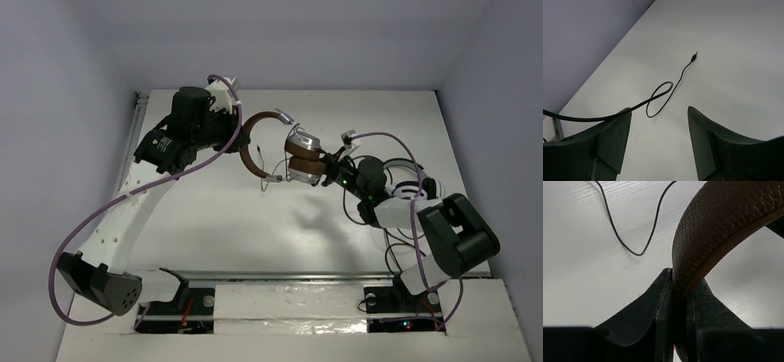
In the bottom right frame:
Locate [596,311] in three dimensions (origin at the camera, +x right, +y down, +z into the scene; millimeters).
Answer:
(-89, 53, 432)

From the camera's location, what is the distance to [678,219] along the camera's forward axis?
0.459 meters

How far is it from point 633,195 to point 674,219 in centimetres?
7.0

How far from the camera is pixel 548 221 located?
1.364 ft

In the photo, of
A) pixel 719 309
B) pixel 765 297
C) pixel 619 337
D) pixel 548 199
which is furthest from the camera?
pixel 765 297

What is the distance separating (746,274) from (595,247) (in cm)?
23.6

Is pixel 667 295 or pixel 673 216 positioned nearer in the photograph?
pixel 667 295

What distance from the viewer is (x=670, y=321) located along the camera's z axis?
0.109m

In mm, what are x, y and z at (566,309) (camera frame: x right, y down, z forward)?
(-126, 49, 423)

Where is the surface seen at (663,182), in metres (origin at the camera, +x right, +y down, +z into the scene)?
(0.001, -0.134, 0.453)

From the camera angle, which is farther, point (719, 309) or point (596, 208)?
point (596, 208)

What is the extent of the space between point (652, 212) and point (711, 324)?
0.382 metres

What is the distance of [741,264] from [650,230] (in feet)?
0.513

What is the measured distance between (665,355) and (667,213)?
379 mm

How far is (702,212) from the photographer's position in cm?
10.1

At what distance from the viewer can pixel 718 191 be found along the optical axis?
99 mm

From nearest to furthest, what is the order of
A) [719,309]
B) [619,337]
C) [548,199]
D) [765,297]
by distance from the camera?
[619,337] → [719,309] → [548,199] → [765,297]

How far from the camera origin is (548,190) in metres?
0.415

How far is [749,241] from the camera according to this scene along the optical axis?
49.0cm

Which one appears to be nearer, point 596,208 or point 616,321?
point 616,321

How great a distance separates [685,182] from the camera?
461 millimetres

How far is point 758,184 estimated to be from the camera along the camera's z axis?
8.9 centimetres

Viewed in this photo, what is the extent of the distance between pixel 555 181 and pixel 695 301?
37.5cm
